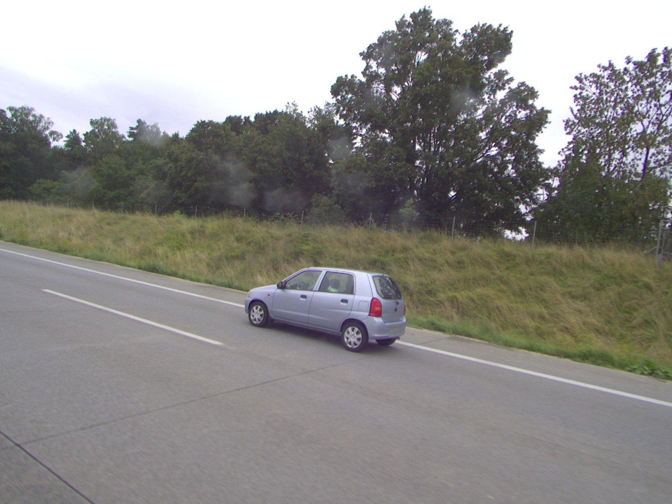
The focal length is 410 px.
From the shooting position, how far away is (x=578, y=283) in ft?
52.2

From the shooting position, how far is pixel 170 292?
1273cm

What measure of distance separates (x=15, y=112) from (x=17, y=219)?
54.4m

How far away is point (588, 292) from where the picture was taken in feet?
50.3

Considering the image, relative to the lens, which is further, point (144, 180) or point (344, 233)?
point (144, 180)

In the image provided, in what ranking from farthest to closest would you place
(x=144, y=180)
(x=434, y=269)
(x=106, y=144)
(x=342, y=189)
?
(x=106, y=144) → (x=144, y=180) → (x=342, y=189) → (x=434, y=269)

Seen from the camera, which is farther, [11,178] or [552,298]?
[11,178]

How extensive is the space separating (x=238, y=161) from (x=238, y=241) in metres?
18.0

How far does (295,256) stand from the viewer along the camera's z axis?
72.0 ft

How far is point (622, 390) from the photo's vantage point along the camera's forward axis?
7085 mm

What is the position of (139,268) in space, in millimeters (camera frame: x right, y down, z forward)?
(-9898, 791, 21126)

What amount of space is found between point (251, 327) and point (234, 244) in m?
17.0

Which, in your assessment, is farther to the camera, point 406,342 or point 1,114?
point 1,114

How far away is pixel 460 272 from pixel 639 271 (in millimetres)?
6579

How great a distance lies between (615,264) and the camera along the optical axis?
53.3ft

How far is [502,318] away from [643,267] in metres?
6.16

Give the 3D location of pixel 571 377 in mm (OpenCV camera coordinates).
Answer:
(4435, 2282, 7657)

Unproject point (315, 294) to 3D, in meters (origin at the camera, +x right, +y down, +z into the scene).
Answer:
(-0.40, 0.79, 8.06)

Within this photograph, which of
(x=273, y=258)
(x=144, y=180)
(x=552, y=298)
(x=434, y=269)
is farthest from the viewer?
(x=144, y=180)

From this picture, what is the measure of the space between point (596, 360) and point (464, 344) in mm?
3335

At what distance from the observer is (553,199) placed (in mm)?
26108

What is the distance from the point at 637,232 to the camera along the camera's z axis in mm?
26488

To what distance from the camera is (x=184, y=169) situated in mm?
40674
